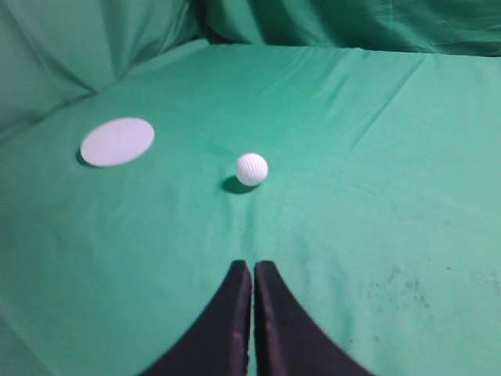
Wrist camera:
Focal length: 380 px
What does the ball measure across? Something like 3.9 cm.
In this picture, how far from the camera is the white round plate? The white round plate sits about 64.5 cm away.
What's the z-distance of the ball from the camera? About 46.4 cm from the camera.
